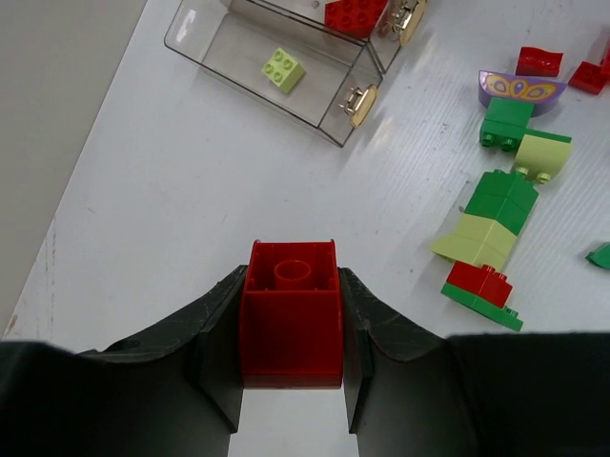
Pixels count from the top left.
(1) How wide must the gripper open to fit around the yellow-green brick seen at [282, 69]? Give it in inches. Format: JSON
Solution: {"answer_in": 1.4}
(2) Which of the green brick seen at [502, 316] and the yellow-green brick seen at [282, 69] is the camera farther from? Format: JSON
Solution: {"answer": "yellow-green brick"}
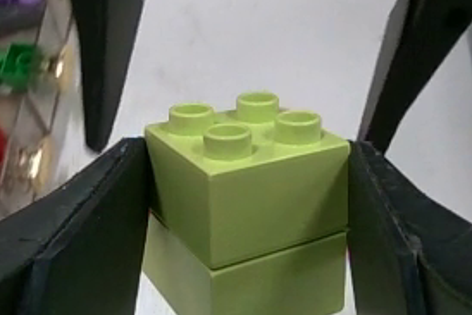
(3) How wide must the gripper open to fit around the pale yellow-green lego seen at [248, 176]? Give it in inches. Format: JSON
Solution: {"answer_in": 1.6}
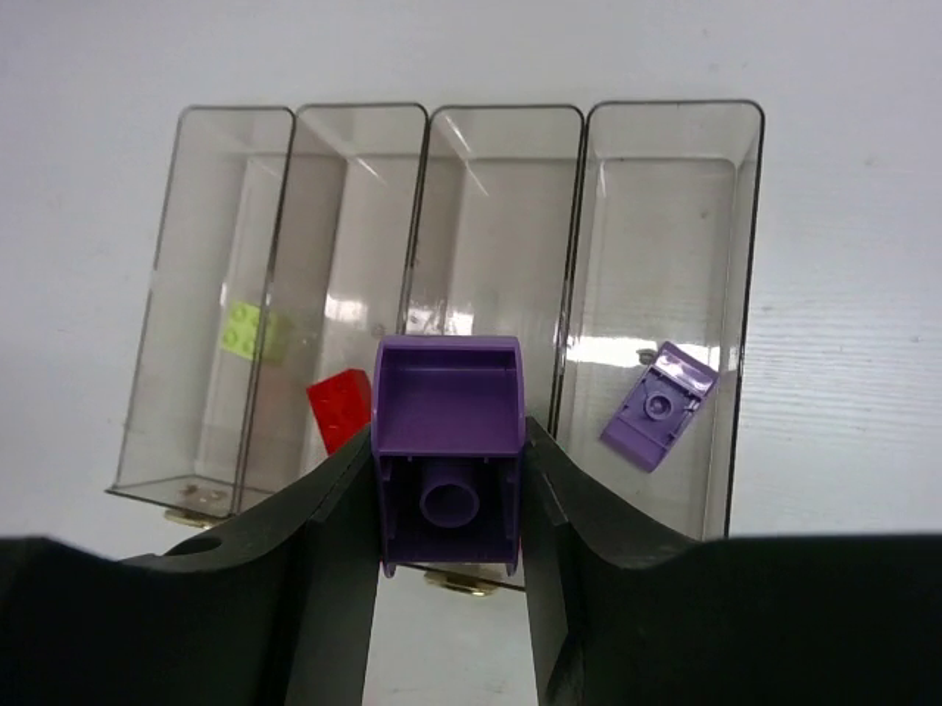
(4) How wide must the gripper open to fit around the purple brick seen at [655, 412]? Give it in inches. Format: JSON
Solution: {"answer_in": 1.2}
